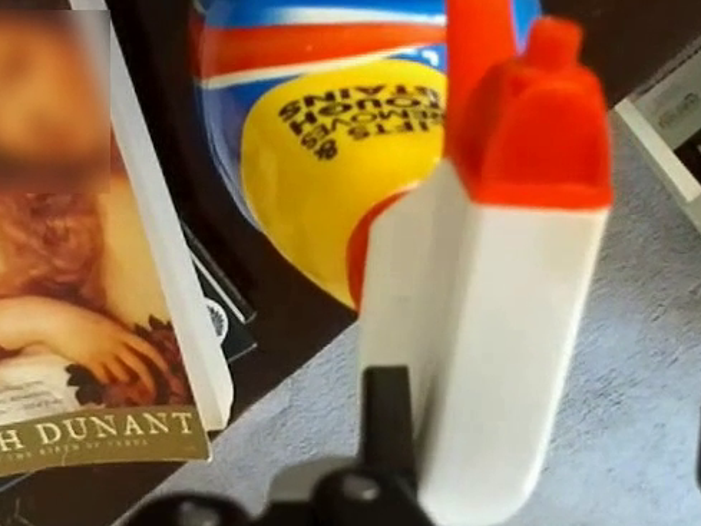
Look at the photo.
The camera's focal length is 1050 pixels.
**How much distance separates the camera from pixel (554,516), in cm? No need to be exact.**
172

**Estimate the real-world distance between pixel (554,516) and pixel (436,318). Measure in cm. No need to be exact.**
165

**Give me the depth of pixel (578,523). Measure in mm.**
1742

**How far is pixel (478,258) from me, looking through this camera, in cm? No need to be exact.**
14

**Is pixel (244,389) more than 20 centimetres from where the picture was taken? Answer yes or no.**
Yes.

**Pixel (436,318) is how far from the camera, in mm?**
155

